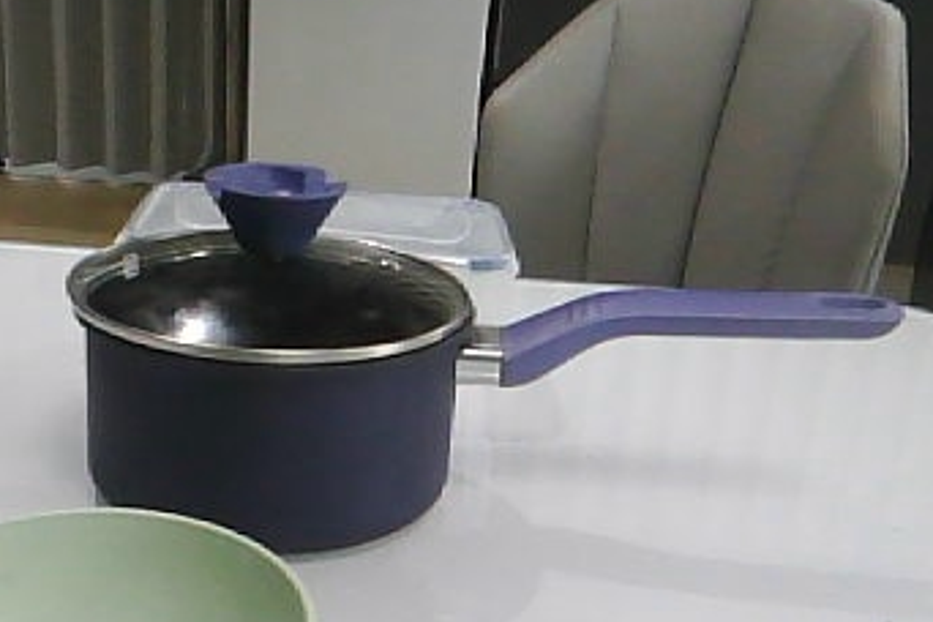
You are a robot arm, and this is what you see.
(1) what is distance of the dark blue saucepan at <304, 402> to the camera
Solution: It's 0.506 metres away.
